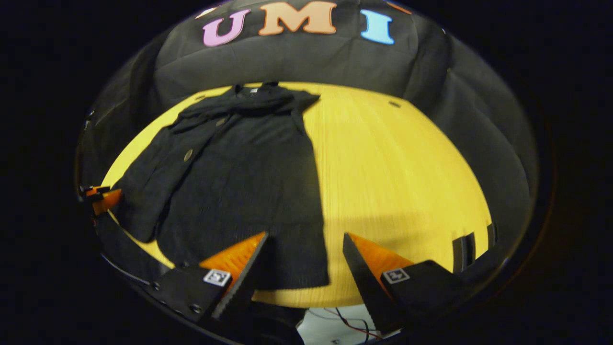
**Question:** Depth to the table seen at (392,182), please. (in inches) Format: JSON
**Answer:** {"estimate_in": 8.5}

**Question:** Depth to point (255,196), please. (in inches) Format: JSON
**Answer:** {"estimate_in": 7.4}

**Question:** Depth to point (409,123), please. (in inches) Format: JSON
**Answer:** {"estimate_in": 14.7}

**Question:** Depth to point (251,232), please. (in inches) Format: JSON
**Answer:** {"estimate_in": 6.3}

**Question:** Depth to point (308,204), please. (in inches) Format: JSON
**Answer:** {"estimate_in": 7.3}

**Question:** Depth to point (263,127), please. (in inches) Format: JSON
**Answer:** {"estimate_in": 11.0}

